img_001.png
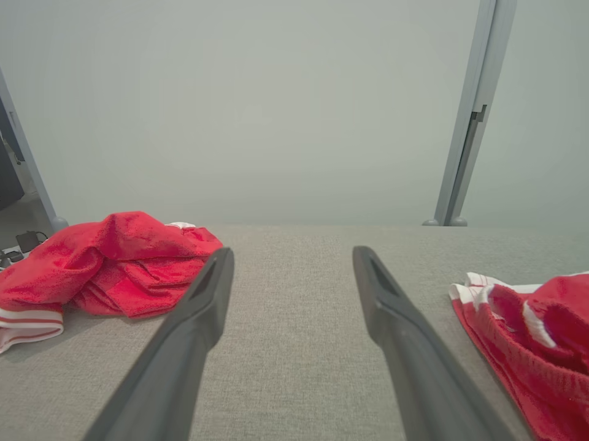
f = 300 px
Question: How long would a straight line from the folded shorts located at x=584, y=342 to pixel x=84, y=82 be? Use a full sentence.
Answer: Pixel x=84, y=82 lies at a distance from the folded shorts located at x=584, y=342 of about 83.9 centimeters.

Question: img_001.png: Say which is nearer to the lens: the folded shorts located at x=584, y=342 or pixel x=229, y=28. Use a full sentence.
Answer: Of pixel x=229, y=28 and the folded shorts located at x=584, y=342, the one nearer the lens is the folded shorts located at x=584, y=342.

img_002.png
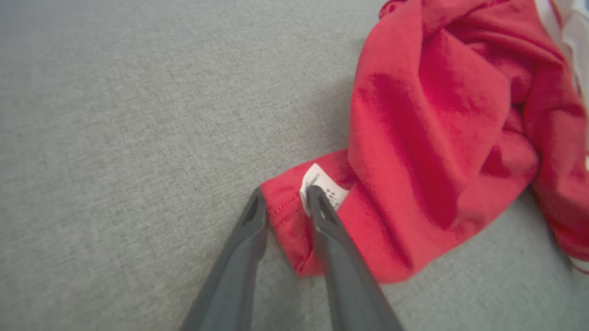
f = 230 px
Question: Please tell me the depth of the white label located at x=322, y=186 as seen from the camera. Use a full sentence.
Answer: The white label located at x=322, y=186 has a depth from the camera of 10.5 centimeters.

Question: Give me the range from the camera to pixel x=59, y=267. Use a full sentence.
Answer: Seen from the camera, pixel x=59, y=267 lies at a depth of 7.3 centimeters.

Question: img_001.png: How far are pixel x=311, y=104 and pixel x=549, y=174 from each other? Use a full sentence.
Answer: A string stretched from pixel x=311, y=104 to pixel x=549, y=174 would measure 56.6 centimeters.

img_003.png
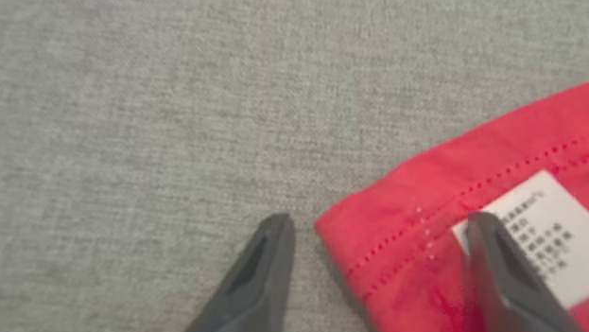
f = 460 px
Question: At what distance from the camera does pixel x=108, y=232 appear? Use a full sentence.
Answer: Pixel x=108, y=232 lies at roughly 10.0 centimeters from the camera.

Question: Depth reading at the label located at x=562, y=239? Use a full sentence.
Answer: The distance between the camera and the label located at x=562, y=239 comes out to 9.1 centimeters.

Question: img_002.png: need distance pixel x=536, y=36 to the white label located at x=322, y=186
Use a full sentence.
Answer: Pixel x=536, y=36 and the white label located at x=322, y=186 are 13.8 centimeters apart.

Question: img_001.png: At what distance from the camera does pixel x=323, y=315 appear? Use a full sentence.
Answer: Pixel x=323, y=315 lies at roughly 25.8 centimeters from the camera.

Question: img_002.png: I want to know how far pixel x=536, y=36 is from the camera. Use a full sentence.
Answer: From the look of it, pixel x=536, y=36 is 10.8 centimeters from the camera.

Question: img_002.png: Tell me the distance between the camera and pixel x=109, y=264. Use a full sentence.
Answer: Looking through the camera, pixel x=109, y=264 is about 7.8 centimeters away.

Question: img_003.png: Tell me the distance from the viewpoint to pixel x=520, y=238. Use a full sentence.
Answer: From the look of it, pixel x=520, y=238 is 9.4 centimeters from the camera.

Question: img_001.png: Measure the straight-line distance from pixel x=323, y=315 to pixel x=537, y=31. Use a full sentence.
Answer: From pixel x=323, y=315 to pixel x=537, y=31 it is 68.9 centimeters.

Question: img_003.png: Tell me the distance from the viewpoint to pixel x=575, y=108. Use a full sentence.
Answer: Pixel x=575, y=108 appears at a camera distance of 10.7 centimeters.

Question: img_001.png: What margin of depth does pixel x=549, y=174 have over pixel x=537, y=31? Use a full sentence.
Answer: Relative to pixel x=537, y=31, pixel x=549, y=174 is further back by 10.9 centimeters.

